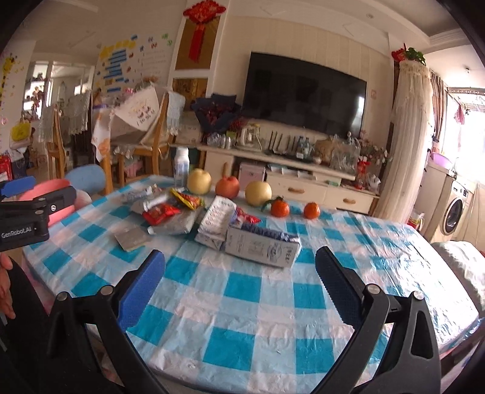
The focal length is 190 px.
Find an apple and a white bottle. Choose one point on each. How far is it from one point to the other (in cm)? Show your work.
Apple: at (199, 181), depth ~ 55.2 cm
White bottle: at (181, 163), depth ~ 57.1 cm
Difference in the image plane ~ 9.1 cm
Depth difference = 57.1 - 55.2 = 1.9 cm
Distance = sqrt(difference in the image plane**2 + depth difference**2) = sqrt(9.1**2 + 1.9**2) = 9.3 cm
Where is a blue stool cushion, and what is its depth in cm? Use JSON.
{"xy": [88, 178], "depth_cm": 63.9}
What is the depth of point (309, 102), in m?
1.509
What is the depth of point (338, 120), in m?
1.522
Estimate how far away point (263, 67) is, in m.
1.445
